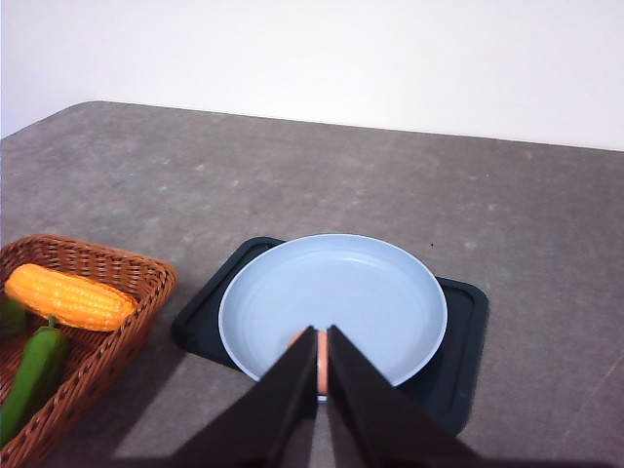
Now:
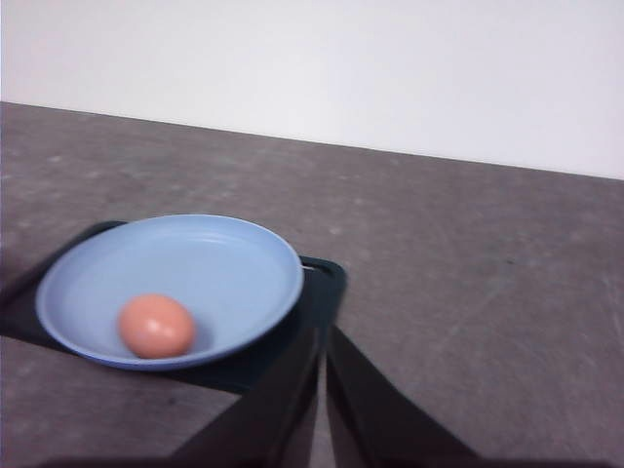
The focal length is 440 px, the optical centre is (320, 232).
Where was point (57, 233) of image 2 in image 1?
[215, 248]
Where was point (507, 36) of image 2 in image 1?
out of view
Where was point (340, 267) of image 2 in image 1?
[481, 291]
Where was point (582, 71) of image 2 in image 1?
out of view
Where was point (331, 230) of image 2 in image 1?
[466, 244]
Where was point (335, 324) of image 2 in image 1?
[482, 358]
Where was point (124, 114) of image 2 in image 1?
[250, 112]
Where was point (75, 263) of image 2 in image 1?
[240, 287]
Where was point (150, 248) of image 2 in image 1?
[298, 268]
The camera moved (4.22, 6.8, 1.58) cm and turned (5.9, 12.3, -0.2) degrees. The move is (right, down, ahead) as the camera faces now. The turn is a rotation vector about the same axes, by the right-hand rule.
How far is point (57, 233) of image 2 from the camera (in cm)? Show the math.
Same point in image 1: (215, 248)
Lens distortion: small
Corrected for the turn = (215, 248) rotated by (-5.9, -12.3, 0.2) degrees = (106, 296)
Shift in y = 296 - 233 = 63 px
Pixels from centre = 296 - 232 = 64 px
Depth = (focal length * move down - pixels from centre * move ahead) / shift = (440 * 6.8 - 64 * 1.58) / 63 = (2992 - 101.12) / 63 = 2890.88 / 63 = 45.9 cm
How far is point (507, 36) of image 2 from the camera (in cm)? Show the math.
Same point in image 1: out of view, so can't triangulate
Depth by eye: about 62.2 cm
